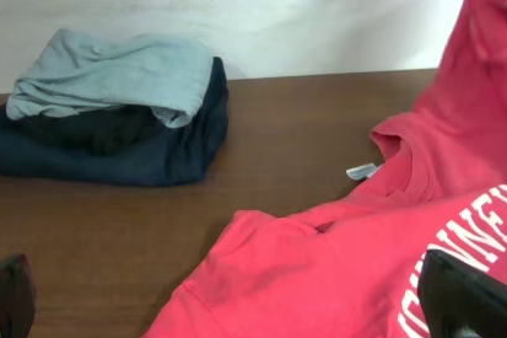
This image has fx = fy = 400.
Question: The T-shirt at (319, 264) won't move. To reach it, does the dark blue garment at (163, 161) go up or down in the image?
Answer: Down

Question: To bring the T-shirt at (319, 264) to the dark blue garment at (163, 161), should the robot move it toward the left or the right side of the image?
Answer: Left

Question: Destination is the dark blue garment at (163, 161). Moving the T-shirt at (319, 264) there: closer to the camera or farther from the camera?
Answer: Farther

